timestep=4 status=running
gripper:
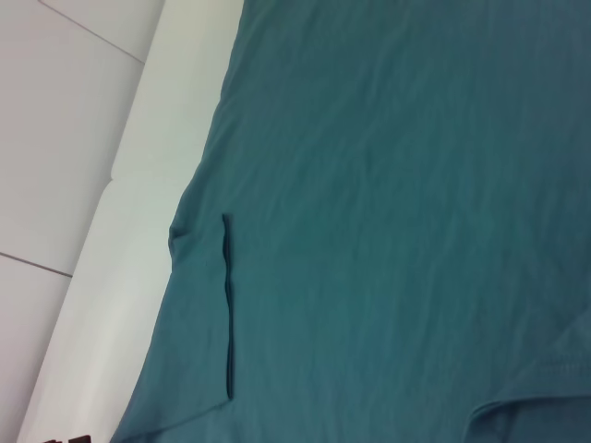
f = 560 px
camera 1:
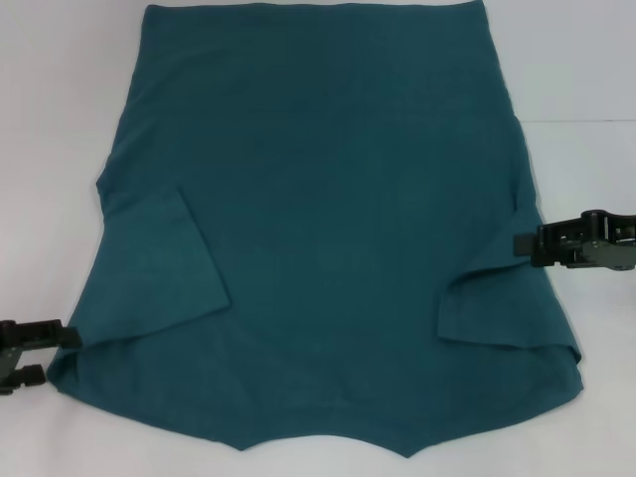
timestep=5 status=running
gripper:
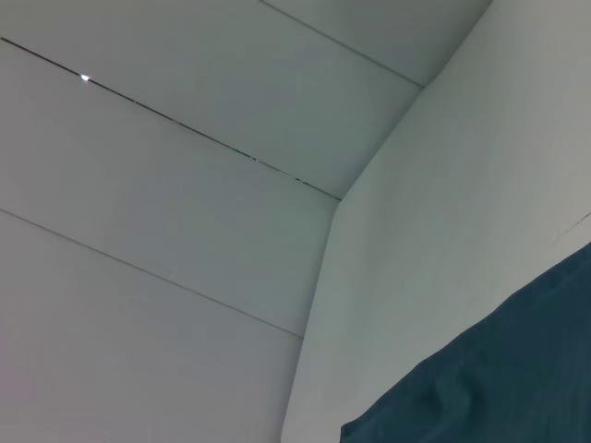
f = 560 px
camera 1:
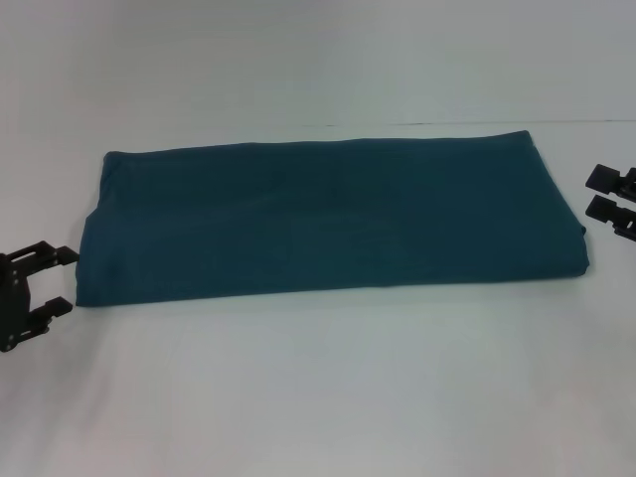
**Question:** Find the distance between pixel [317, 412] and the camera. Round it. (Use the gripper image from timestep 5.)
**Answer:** 85 centimetres.

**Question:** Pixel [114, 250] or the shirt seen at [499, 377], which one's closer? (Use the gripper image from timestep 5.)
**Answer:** The shirt seen at [499, 377].

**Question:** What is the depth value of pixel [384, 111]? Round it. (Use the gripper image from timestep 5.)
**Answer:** 114 centimetres.

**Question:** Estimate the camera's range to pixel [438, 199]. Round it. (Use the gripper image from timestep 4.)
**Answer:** 36 centimetres.

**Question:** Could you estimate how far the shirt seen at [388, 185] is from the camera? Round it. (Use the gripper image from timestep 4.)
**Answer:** 40 centimetres.

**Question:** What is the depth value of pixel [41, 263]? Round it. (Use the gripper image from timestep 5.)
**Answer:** 102 centimetres.

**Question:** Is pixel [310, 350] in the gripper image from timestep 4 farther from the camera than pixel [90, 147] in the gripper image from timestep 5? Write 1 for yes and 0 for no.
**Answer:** 0

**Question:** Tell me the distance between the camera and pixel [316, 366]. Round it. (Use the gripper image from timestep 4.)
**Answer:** 39 centimetres.

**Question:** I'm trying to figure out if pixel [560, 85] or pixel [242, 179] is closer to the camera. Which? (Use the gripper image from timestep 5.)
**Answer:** Pixel [560, 85].

